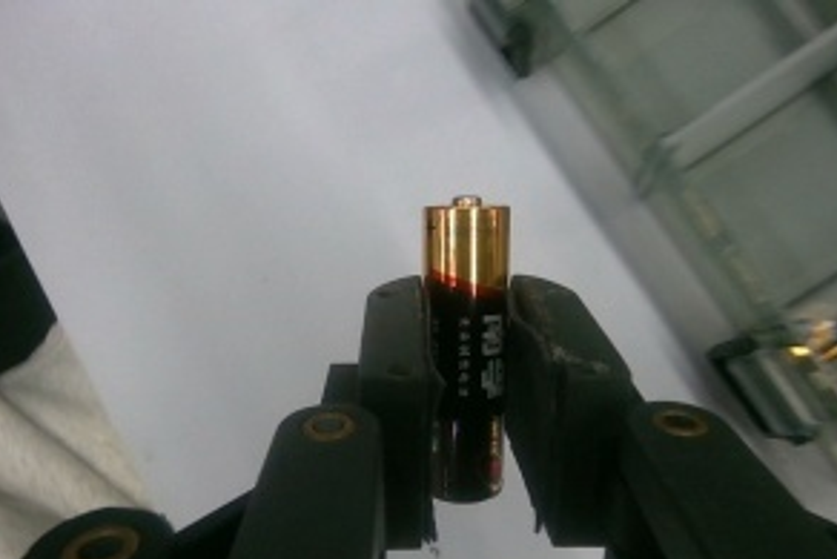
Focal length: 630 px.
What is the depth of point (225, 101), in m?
0.198
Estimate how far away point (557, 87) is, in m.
0.178
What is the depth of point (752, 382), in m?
0.144
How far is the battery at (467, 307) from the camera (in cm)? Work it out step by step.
Physical span: about 4.5 cm
Endpoints: (467, 196), (467, 500)
Span in pixels = 500 - 196 = 304 px
Distance = focal length * physical span / span in pixels = 630 * 4.5 / 304 = 9.3 cm
